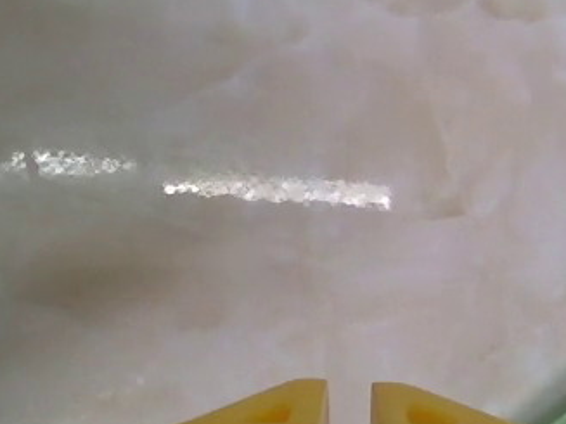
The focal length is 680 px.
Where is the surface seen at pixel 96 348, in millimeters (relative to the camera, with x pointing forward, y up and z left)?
(111, -21, 29)

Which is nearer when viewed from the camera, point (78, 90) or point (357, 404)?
point (78, 90)

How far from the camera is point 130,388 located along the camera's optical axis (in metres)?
0.114

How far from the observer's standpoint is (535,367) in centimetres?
16.0

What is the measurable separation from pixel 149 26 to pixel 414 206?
0.062m

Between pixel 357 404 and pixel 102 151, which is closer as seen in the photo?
pixel 102 151

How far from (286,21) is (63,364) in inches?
2.60

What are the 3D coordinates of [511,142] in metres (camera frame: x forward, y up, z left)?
(0.146, 0.015, -0.051)

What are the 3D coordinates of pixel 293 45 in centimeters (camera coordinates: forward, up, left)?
(11.8, 2.9, -0.2)

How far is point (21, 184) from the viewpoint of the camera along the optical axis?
0.334ft

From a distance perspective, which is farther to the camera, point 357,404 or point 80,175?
point 357,404

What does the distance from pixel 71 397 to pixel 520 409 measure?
0.338 ft

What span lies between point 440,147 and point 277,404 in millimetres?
71

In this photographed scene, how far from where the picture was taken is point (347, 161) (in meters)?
0.127

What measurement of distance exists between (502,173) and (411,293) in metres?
0.034

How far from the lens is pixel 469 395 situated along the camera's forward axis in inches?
5.95

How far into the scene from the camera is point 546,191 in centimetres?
15.3

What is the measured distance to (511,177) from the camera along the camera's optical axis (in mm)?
148

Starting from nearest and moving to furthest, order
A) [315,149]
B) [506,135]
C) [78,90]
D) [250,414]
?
[250,414] → [78,90] → [315,149] → [506,135]

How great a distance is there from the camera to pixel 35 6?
99mm

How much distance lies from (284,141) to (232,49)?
18 mm

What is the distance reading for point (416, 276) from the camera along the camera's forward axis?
0.139m

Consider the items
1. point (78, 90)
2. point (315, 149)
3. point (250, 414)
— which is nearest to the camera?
point (250, 414)
